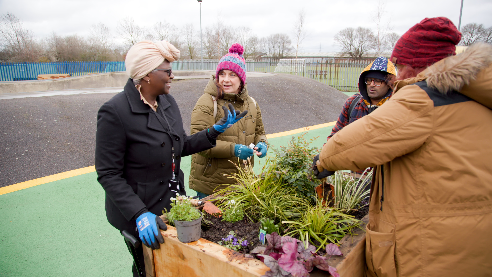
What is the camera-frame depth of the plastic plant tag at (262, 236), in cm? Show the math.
Opposite edges: (263, 229), (262, 244)
True size across the line of sight ~ 8.7 cm
Size in pixels = sqrt((263 - 262)**2 + (244 - 229)**2) = 15 px
Focal length ~ 290 px
Depth = focal length * true size / size in pixels = 290 * 8.7 / 15 = 168.2 cm
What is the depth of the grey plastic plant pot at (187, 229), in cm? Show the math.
Opposite edges: (173, 220), (201, 220)
True size across the line of sight ~ 16.0 cm
Size in pixels = 201 - 173 = 28 px
Depth = focal length * true size / size in pixels = 290 * 16.0 / 28 = 165.7 cm
